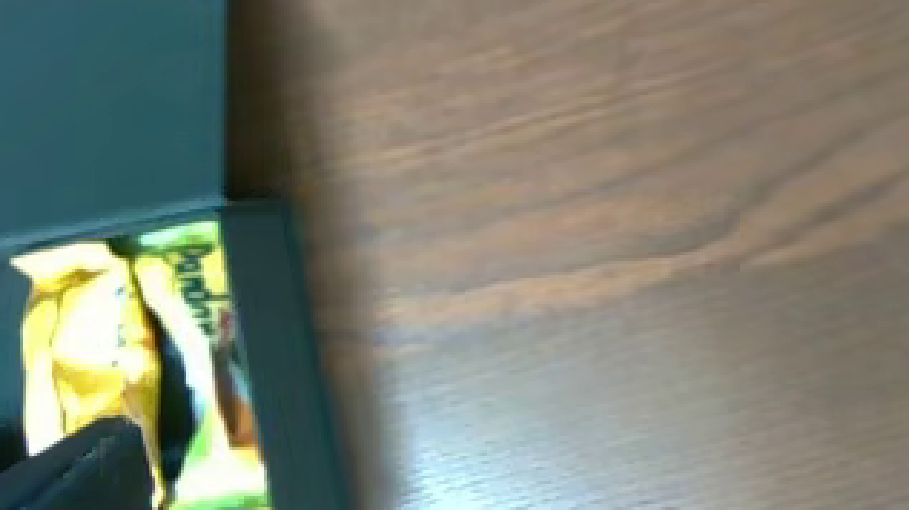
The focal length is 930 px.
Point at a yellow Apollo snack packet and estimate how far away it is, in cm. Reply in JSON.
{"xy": [87, 333], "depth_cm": 37.0}
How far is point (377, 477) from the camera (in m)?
0.404
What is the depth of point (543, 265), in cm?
40.6
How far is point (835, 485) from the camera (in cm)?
39.9
